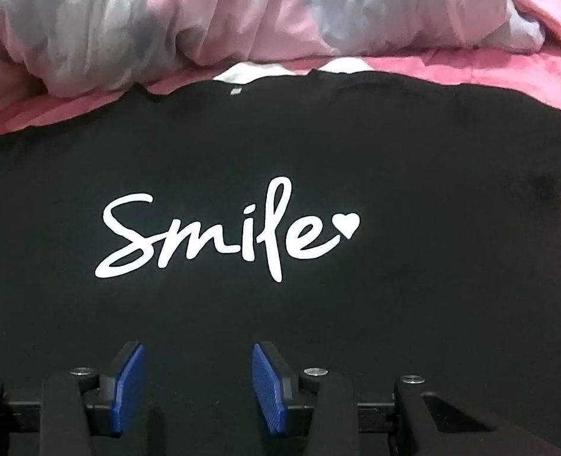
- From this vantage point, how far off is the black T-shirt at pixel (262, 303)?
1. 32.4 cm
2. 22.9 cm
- 2
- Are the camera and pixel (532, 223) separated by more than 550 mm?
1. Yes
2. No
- 2
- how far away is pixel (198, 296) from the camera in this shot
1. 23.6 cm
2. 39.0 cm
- 1
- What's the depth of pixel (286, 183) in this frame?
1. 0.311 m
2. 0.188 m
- 1
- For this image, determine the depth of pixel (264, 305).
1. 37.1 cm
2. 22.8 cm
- 2
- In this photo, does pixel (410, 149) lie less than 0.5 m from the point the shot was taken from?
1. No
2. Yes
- 2
